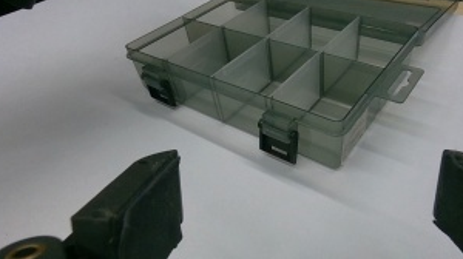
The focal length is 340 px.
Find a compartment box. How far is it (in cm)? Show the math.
Location: (281, 59)
Edge pixels: (128, 52), (416, 84)
Apparent span = √((416 − 128)² + (84 − 52)²) = 290 px
Real span ≈ 21.6 cm
Distance = focal length × real span ÷ apparent span = 340 × 21.6 ÷ 290 = 25.3 cm
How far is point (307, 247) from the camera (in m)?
0.176
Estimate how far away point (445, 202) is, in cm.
8.9
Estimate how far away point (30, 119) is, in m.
0.277
